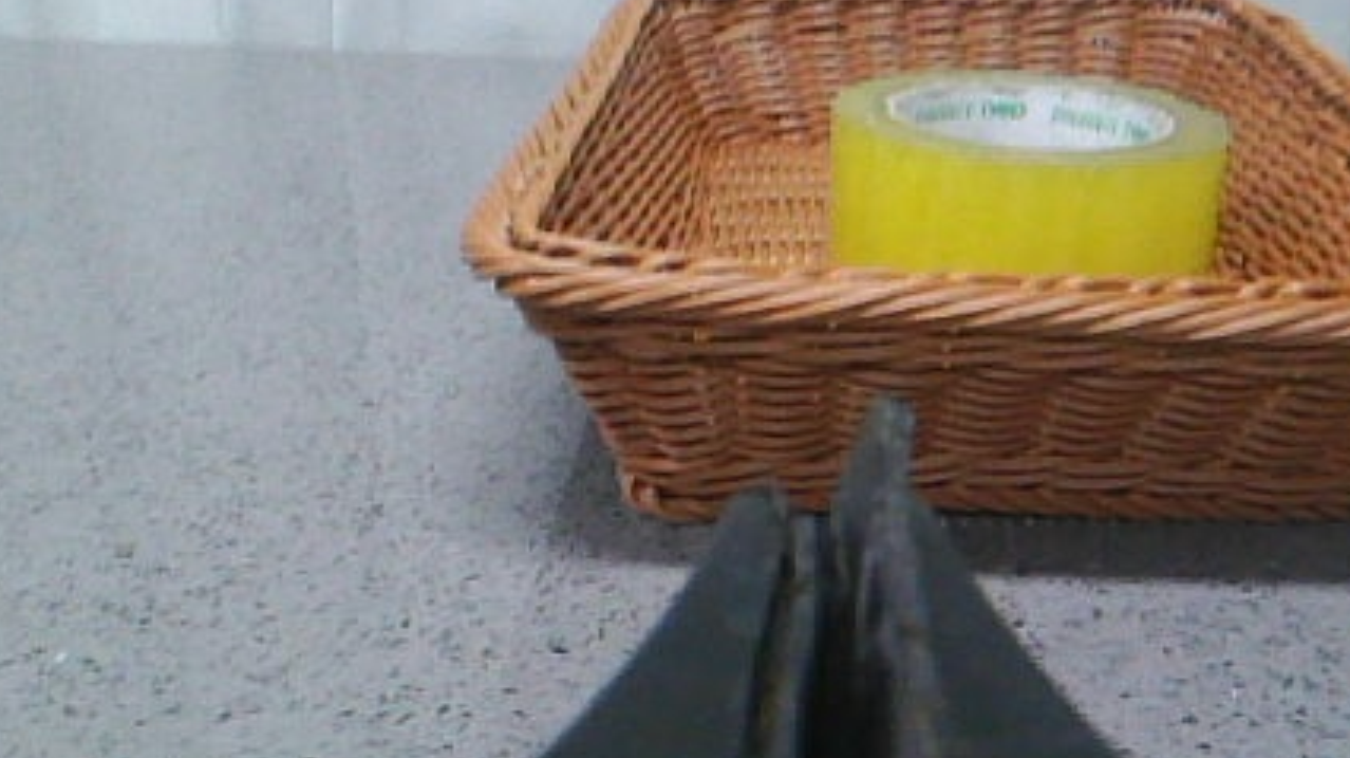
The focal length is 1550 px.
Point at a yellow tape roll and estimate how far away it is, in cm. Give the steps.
Pixel: (1006, 172)
Edges: (833, 166), (1223, 180)
Span in the image = √((1223 − 833)² + (180 − 166)²) = 390 px
Actual span ≈ 10.4 cm
Distance from the camera = focal length × actual span ÷ span in the image = 1550 × 10.4 ÷ 390 = 41.3 cm
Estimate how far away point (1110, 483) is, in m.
0.33
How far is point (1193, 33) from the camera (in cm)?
59.7
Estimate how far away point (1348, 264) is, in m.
0.42
